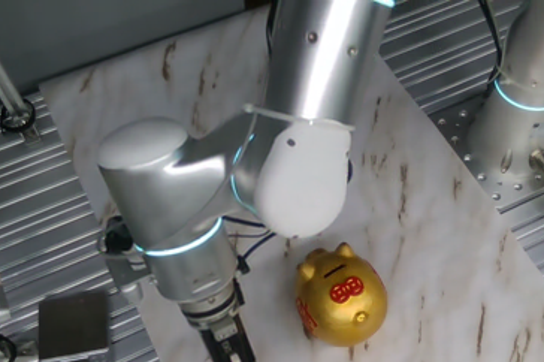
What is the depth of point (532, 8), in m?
0.944
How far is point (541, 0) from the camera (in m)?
0.912
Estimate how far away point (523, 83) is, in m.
1.039
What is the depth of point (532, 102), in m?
1.065
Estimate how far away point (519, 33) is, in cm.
99.2
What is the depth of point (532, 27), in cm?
96.2
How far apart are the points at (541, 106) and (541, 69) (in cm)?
8.2
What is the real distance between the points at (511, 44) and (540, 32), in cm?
6.6
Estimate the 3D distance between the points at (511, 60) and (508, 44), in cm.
2.4
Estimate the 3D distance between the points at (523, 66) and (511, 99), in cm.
7.2
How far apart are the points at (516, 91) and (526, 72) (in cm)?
4.5
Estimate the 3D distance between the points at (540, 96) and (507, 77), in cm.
5.8
